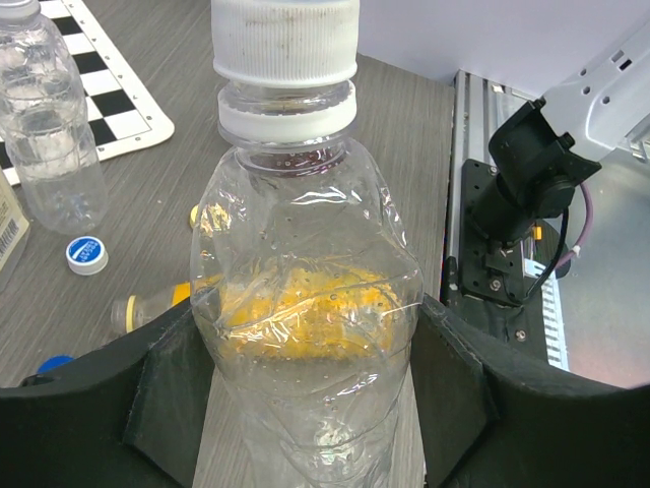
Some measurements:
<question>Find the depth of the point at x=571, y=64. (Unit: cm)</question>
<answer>It's roughly 64.8 cm from the lens.</answer>
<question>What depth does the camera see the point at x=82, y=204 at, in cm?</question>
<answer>About 35.8 cm from the camera.</answer>
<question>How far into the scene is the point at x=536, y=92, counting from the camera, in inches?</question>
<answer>Approximately 27.3 in.</answer>
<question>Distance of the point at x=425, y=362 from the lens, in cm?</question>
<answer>It's 11.8 cm away.</answer>
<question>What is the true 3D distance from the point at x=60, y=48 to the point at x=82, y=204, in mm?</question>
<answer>They're about 128 mm apart.</answer>
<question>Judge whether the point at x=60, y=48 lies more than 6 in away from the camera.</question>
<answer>Yes.</answer>
